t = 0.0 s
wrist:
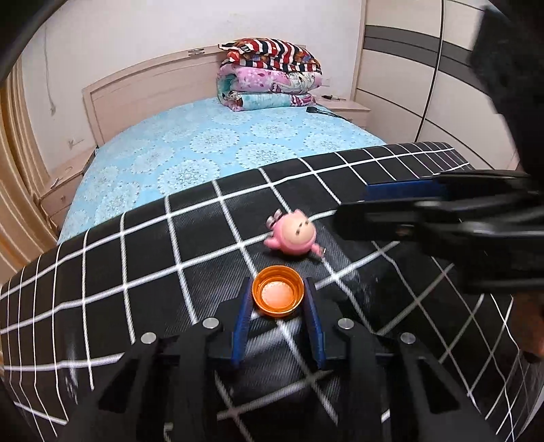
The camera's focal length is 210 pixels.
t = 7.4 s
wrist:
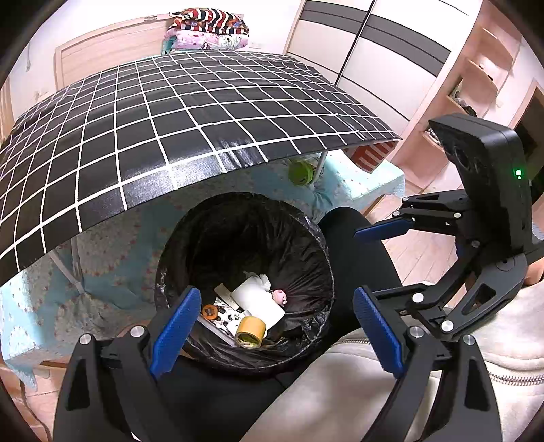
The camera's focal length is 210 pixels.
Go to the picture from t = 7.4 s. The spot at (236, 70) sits 32 centimetres from the camera.
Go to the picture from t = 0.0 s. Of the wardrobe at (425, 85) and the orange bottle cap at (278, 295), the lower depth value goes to the orange bottle cap.
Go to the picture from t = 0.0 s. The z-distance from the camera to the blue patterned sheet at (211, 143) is 76 centimetres.
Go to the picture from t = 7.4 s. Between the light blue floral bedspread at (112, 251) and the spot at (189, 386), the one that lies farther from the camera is the light blue floral bedspread at (112, 251).
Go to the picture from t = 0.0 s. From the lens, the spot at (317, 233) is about 15 centimetres away.
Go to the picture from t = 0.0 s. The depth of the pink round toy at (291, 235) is 12 centimetres.
